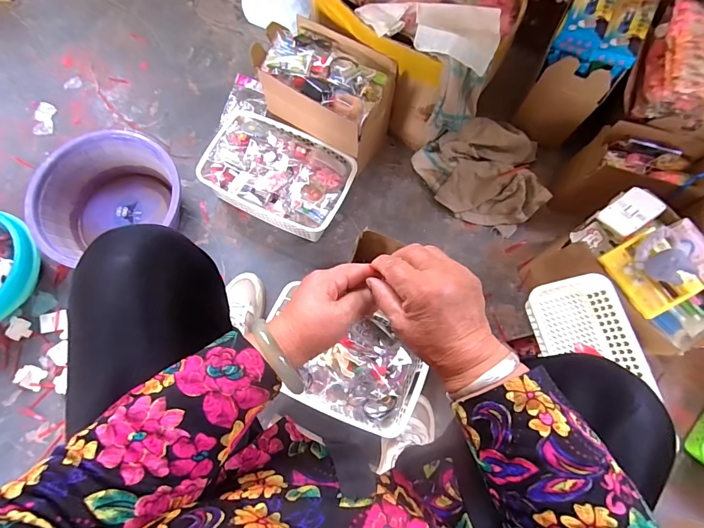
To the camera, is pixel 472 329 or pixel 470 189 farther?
pixel 470 189

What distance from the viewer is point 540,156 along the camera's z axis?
0.983 m

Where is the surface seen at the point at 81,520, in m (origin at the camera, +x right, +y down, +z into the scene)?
(-0.176, 0.166, 0.232)

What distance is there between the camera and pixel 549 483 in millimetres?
272

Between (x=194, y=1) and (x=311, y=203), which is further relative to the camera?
(x=194, y=1)

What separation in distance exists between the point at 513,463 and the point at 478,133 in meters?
0.722

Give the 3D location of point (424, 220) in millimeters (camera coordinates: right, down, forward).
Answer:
(163, -98, 883)

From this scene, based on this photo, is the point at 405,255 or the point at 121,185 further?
the point at 121,185

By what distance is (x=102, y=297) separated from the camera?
318 mm

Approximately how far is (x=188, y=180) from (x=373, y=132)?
429mm

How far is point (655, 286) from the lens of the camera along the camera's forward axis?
599 mm

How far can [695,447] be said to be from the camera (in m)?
0.727

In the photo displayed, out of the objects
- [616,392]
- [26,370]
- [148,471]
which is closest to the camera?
[148,471]

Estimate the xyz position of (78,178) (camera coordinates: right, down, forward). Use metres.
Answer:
(-0.587, -0.183, 0.787)

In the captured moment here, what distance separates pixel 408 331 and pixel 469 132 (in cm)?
66.6

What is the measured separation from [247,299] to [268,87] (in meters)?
0.421

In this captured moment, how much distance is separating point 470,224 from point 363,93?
380 millimetres

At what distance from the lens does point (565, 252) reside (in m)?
0.710

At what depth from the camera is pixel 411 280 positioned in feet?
1.005

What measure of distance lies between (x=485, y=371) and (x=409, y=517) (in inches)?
4.70

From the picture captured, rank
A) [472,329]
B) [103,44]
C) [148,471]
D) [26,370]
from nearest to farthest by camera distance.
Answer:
[148,471], [472,329], [26,370], [103,44]

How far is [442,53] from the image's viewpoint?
0.660 meters

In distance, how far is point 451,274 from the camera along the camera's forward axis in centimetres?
31.3
